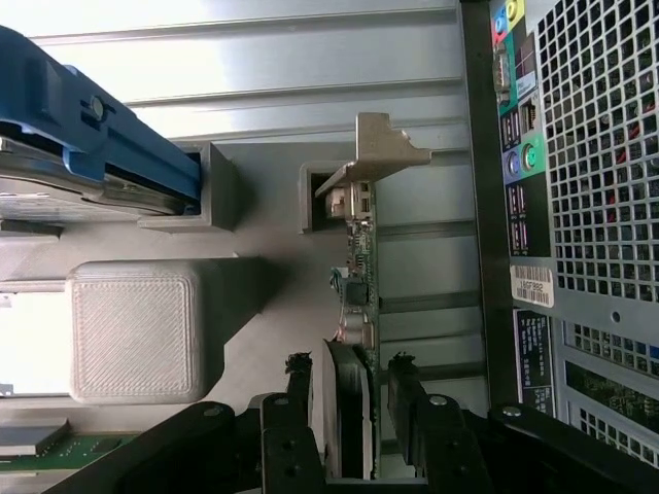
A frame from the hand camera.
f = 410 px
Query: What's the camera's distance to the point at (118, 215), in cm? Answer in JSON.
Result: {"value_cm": 18.9}
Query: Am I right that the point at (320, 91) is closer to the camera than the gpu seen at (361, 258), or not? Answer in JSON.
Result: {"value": false}
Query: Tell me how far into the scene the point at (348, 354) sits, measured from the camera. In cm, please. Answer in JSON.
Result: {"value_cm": 14.9}
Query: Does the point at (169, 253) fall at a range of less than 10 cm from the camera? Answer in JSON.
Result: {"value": false}
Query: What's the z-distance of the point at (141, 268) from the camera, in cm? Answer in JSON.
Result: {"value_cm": 8.0}
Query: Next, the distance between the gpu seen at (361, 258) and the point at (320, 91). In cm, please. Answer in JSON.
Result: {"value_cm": 11.9}
